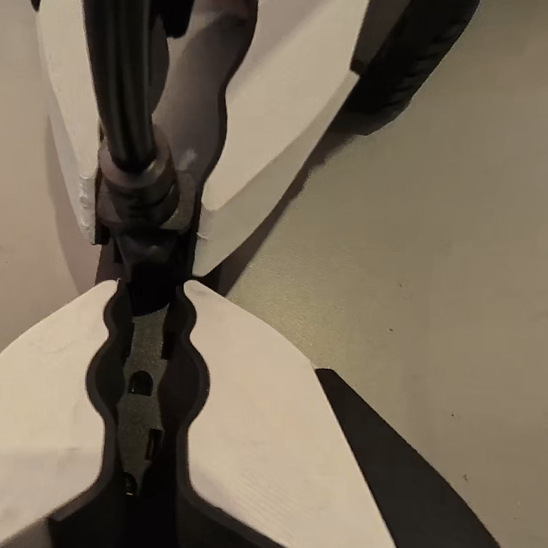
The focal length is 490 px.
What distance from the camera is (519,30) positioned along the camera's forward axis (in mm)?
229

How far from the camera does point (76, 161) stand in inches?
4.46

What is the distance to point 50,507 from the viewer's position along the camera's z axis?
61 mm

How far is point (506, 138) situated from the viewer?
212 mm

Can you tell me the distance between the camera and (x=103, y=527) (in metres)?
0.064

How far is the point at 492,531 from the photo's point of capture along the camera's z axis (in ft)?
0.536
